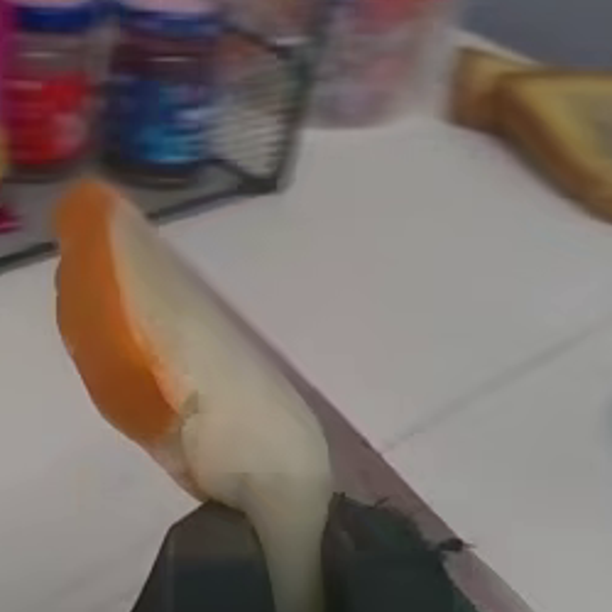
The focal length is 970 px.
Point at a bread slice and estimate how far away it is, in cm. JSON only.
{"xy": [603, 138], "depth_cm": 58.7}
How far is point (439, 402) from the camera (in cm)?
38.2
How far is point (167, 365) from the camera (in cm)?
9.7
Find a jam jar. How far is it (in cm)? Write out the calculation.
Position in the image: (167, 23)
Endpoints: (108, 79), (213, 89)
Span in the image = √((213 − 108)² + (89 − 79)²) = 105 px
Physical span ≈ 5.0 cm
Distance from the camera = focal length × physical span / span in the image = 970 × 5.0 / 105 = 46.2 cm
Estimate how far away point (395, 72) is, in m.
0.60
